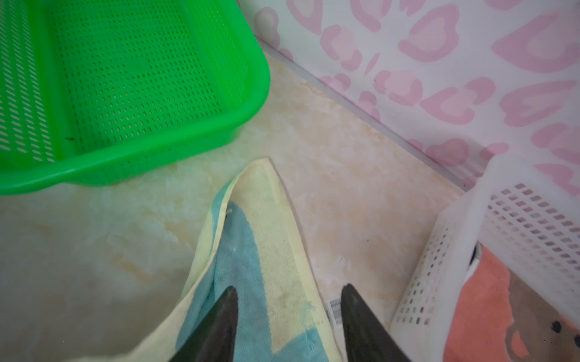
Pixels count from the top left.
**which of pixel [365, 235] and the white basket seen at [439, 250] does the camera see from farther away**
pixel [365, 235]

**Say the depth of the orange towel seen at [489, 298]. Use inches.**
8.6 inches

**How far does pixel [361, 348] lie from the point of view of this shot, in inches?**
2.8 inches

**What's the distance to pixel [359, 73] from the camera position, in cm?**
33.5 centimeters

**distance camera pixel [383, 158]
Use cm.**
32.8 centimeters

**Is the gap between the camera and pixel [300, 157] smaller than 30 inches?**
yes

